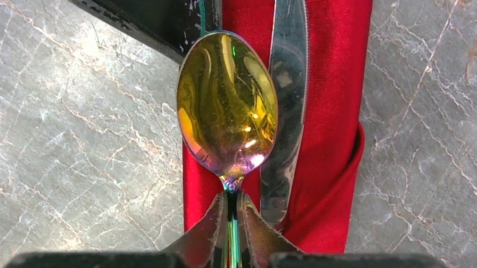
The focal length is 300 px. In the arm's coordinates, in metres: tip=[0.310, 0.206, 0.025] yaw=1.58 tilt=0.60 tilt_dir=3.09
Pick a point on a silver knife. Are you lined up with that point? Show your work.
Silver knife: pixel (289, 46)
Going straight down, the gripper lands at: (232, 187)
Offset right in the image ≈ 0.026 m
Offset up in the image ≈ 0.072 m
Image right, in the arm's axes = (cos(yaw), sin(yaw)) = (cos(1.58), sin(1.58)) = (-0.009, 1.000)
Image up, in the arm's axes = (-sin(yaw), cos(yaw)) = (-1.000, -0.009)
Move = offset right × image right + offset up × image up = 0.026 × (-0.009, 1.000) + 0.072 × (-1.000, -0.009) = (-0.072, 0.025) m
New position = tip + move = (0.310, 0.206) + (-0.072, 0.025) = (0.238, 0.231) m
Distance to move = √((-0.072)² + 0.025²) = 0.076 m
Lined up (within 0.02 m)? 0.076 ≥ 0.02, so no
